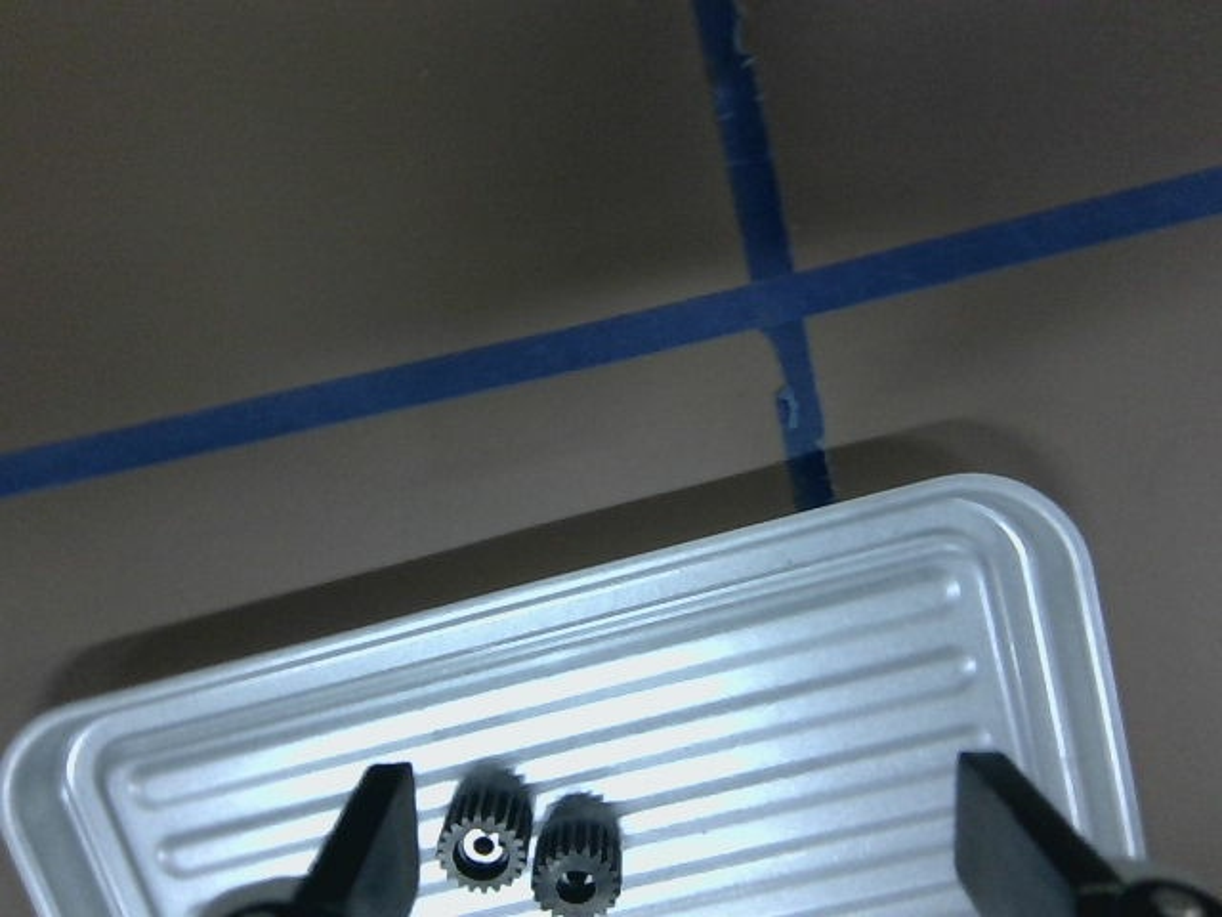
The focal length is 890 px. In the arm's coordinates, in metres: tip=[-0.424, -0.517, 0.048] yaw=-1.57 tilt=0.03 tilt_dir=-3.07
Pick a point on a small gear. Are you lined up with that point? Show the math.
Small gear: at (485, 831)
Going straight down, the gripper lands at: (665, 673)
Offset right in the image ≈ -0.044 m
Offset up in the image ≈ -0.037 m
Image right, in the arm's axes = (cos(yaw), sin(yaw)) = (cos(-1.57), sin(-1.57)) = (0.001, -1.000)
Image up, in the arm's axes = (-sin(yaw), cos(yaw)) = (1.000, 0.001)
Move = offset right * image right + offset up * image up = -0.044 * (0.001, -1.000) + (-0.037) * (1.000, 0.001) = (-0.037, 0.044) m
New position = tip + move = (-0.424, -0.517) + (-0.037, 0.044) = (-0.461, -0.473) m
Length of the move = sqrt((-0.037)^2 + 0.044^2) = 0.057 m
Lined up (within 0.02 m)? 0.057 >= 0.02, so no
